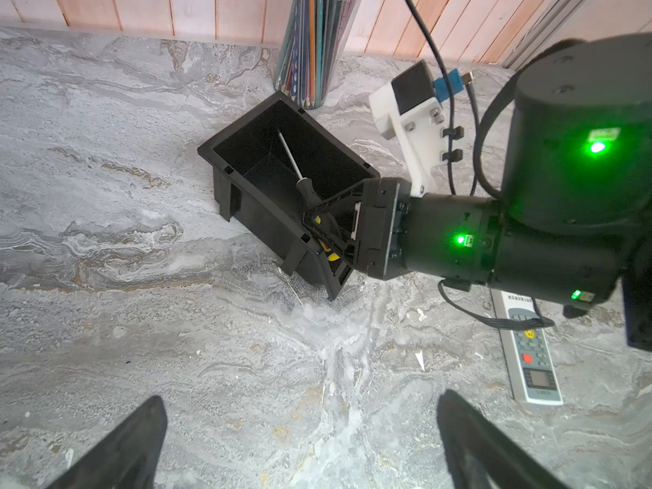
distance camera to the pencil cup (centimeters) = 35
distance point (127,144) to point (294,61) (centimeters) = 23
the worktop at (87,296) distance from viewpoint (centimeters) = 23
measured depth of point (203,155) (centimeters) = 24
